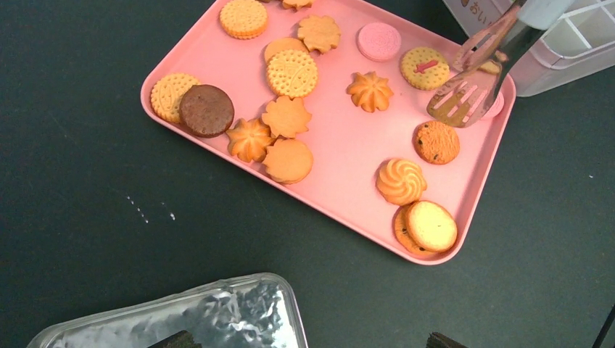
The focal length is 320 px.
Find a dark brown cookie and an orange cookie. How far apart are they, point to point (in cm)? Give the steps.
Dark brown cookie: pixel (206, 104), depth: about 26.1 cm
Orange cookie: pixel (436, 139), depth: about 28.1 cm
Offset in the image plane: about 20.1 cm
Depth offset = 28.1 - 26.1 = 2.0 cm
Straight-line distance = sqrt(offset in the image plane^2 + depth offset^2) = sqrt(20.1^2 + 2.0^2) = 20.2 cm
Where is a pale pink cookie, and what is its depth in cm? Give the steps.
Location: (378, 40)
Edge pixels: (357, 42), (400, 42)
Apparent span = 400 - 357 = 43 px
True span: about 4.4 cm
Distance = focal length * true span / apparent span = 320 * 4.4 / 43 = 32.7 cm
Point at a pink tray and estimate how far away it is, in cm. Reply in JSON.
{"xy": [353, 138], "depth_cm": 28.5}
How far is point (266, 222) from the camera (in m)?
0.26
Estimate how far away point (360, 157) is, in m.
0.28
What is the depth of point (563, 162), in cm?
29.2
